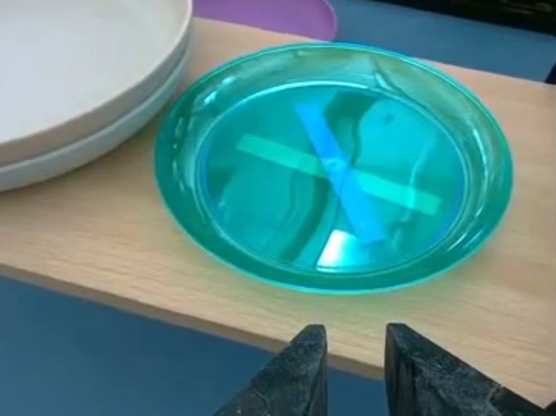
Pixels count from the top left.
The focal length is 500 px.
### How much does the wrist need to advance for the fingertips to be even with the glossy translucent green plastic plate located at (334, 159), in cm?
Approx. 14 cm

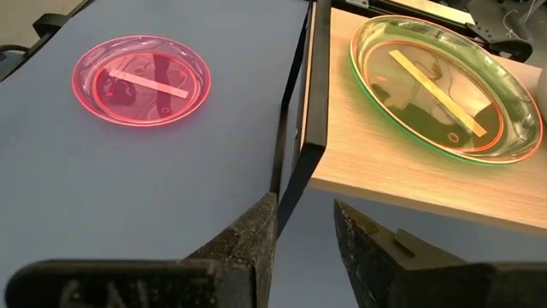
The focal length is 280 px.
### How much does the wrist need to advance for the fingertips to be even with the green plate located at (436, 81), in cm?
Approx. 14 cm

